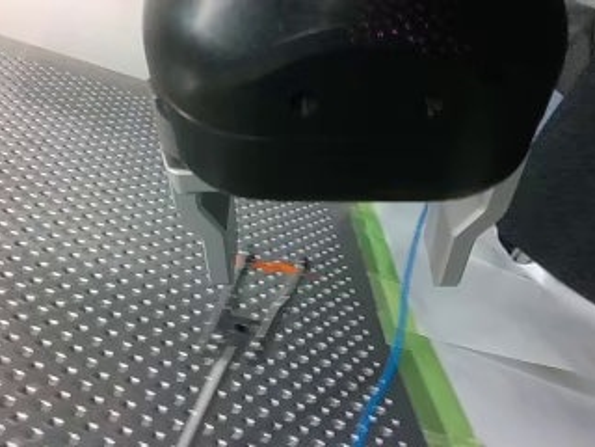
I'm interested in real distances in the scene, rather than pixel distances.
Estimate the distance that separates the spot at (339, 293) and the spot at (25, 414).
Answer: 0.308 meters
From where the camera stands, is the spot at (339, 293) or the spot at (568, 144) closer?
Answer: the spot at (339, 293)
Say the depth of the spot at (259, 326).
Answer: 0.465 meters
